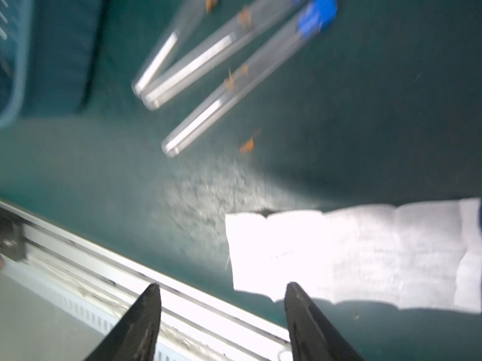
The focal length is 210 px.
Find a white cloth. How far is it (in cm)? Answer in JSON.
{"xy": [403, 256], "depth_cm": 14.7}
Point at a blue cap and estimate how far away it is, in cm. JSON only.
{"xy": [320, 12], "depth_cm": 13.6}
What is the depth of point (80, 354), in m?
0.317
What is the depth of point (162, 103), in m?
0.193
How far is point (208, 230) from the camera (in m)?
0.200
